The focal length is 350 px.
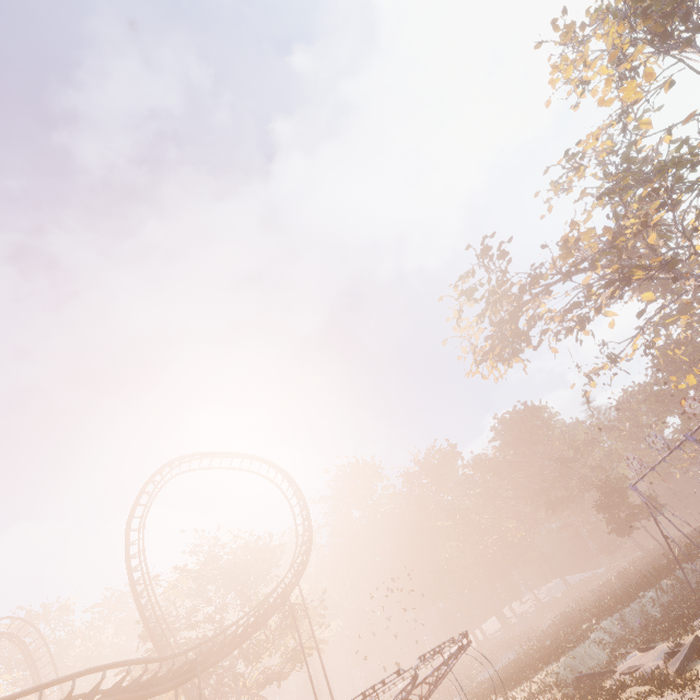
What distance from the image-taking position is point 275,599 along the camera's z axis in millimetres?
23688

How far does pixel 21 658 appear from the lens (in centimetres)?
5388

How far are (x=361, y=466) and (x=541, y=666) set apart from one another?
5647 cm

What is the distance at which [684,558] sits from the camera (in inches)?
1077

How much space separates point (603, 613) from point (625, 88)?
40584 millimetres

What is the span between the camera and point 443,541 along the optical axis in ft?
216

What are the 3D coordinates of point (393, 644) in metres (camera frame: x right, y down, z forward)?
(7.81, 53.27, 63.25)

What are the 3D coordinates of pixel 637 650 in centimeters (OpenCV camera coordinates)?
(1520, 1590, 1853)

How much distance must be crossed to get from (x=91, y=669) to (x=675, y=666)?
23.0 m

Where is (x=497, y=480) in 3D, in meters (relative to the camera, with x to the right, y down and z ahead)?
(33.34, 29.62, 79.31)

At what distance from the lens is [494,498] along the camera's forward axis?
70.6m

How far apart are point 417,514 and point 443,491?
8153 mm

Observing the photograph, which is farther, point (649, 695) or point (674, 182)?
point (674, 182)

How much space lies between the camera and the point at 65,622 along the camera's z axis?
59.5m

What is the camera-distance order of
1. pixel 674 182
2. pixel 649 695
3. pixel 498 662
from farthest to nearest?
pixel 498 662, pixel 674 182, pixel 649 695

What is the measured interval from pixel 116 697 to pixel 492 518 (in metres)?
69.5

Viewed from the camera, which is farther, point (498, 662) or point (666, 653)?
point (498, 662)

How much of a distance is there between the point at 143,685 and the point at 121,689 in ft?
3.65

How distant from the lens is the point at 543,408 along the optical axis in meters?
63.2

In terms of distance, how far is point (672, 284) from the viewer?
47.3 meters

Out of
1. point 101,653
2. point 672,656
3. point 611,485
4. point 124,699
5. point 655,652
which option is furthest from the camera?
point 101,653

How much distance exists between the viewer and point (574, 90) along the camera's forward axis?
34188 millimetres
